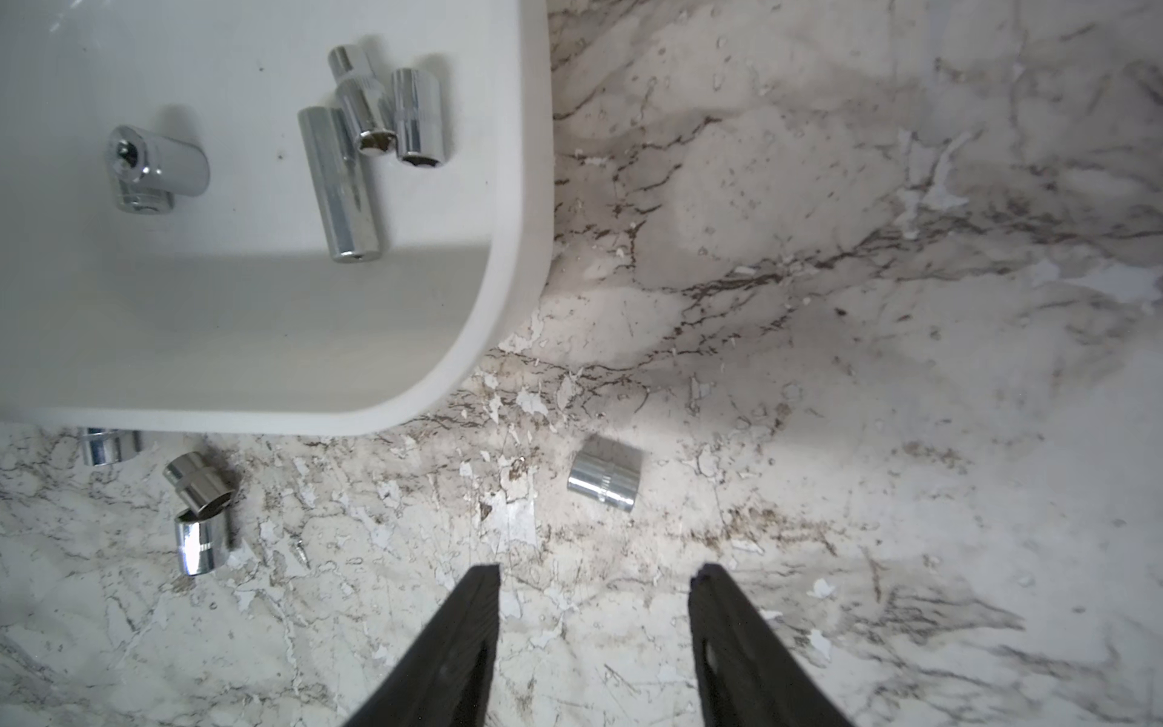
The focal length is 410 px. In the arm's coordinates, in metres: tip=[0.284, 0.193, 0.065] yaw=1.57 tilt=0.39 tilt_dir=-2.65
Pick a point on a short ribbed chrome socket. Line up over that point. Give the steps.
Short ribbed chrome socket: pixel (604, 482)
Spot straight below the gripper: (611, 502)
Error right in the image ≈ -0.002 m
Error up in the image ≈ 0.006 m
Image right, in the arm's axes = (cos(yaw), sin(yaw)) = (cos(1.57), sin(1.57)) = (0.001, 1.000)
Image up, in the arm's axes = (-sin(yaw), cos(yaw)) = (-1.000, 0.001)
Move = error right × image right + error up × image up = -0.002 × (0.001, 1.000) + 0.006 × (-1.000, 0.001) = (-0.006, -0.002) m
New position = tip + move = (0.284, 0.193) + (-0.006, -0.002) = (0.278, 0.191) m
Length of the move = √((-0.006)² + (-0.002)²) = 0.006 m
Lined up before the move (within 0.02 m)? 0.006 < 0.02, so yes
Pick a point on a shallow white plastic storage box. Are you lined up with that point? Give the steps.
Shallow white plastic storage box: pixel (526, 188)
Spot straight below the gripper: (611, 502)
Error right in the image ≈ -0.011 m
Error up in the image ≈ 0.083 m
Image right, in the arm's axes = (cos(yaw), sin(yaw)) = (cos(1.57), sin(1.57)) = (0.001, 1.000)
Image up, in the arm's axes = (-sin(yaw), cos(yaw)) = (-1.000, 0.001)
Move = error right × image right + error up × image up = -0.011 × (0.001, 1.000) + 0.083 × (-1.000, 0.001) = (-0.083, -0.011) m
New position = tip + move = (0.284, 0.193) + (-0.083, -0.011) = (0.201, 0.182) m
Length of the move = √((-0.083)² + (-0.011)²) = 0.084 m
Lined up (within 0.02 m)? 0.084 ≥ 0.02, so no
